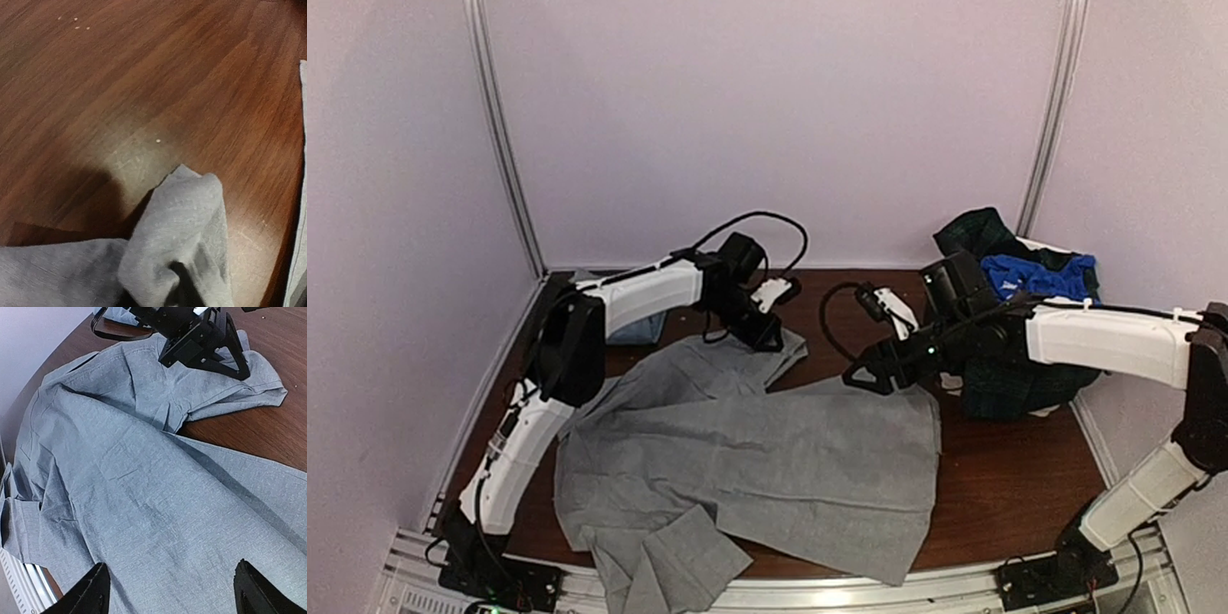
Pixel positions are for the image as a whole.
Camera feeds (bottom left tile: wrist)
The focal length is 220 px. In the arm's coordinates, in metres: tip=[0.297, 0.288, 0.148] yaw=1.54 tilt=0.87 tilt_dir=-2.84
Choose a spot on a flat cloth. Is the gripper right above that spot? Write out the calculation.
Flat cloth: at (153, 499)
Where the gripper would land: (218, 557)
Offset right in the image ≈ -0.071 m
Offset up in the image ≈ 0.068 m
Image right, in the arm's axes = (cos(yaw), sin(yaw)) = (cos(1.54), sin(1.54)) = (0.031, 1.000)
Image up, in the arm's axes = (-sin(yaw), cos(yaw)) = (-1.000, 0.031)
Move = offset right · image right + offset up · image up = -0.071 · (0.031, 1.000) + 0.068 · (-1.000, 0.031) = (-0.070, -0.069) m
Target = tip + move = (0.297, 0.288) + (-0.070, -0.069) = (0.227, 0.219) m
Length of the move = √((-0.070)² + (-0.069)²) = 0.098 m
Lined up (within 0.02 m)? 0.098 ≥ 0.02, so no
